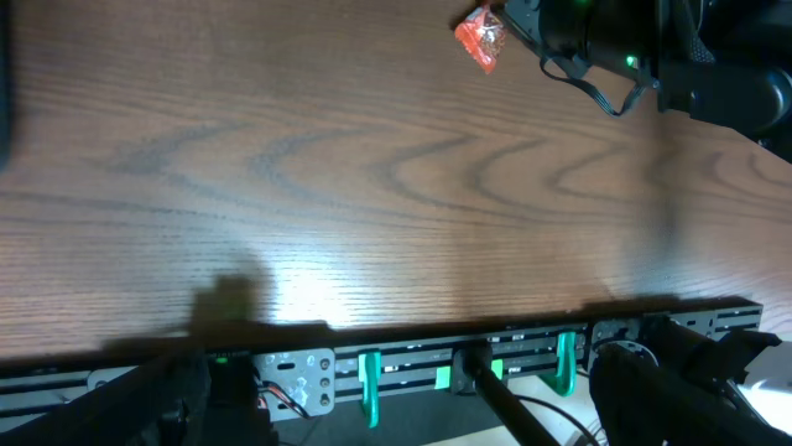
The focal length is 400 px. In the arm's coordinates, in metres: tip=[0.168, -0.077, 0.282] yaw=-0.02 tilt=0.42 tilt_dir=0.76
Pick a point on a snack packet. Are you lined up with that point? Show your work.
Snack packet: pixel (479, 31)
Where the gripper would land: (300, 210)
Error right in the image: about 0.171 m
Error up in the image: about 0.169 m
Image right, in the arm's axes = (cos(yaw), sin(yaw)) = (cos(-0.02), sin(-0.02)) = (1.000, -0.020)
Image up, in the arm's axes = (-sin(yaw), cos(yaw)) = (0.020, 1.000)
Move = error right * image right + error up * image up = 0.171 * (1.000, -0.020) + 0.169 * (0.020, 1.000) = (0.174, 0.166) m
Goal = tip + move = (0.168, -0.077) + (0.174, 0.166) = (0.342, 0.089) m
Length of the move = sqrt(0.174^2 + 0.166^2) = 0.240 m
Lined up (within 0.02 m)? 0.240 >= 0.02, so no
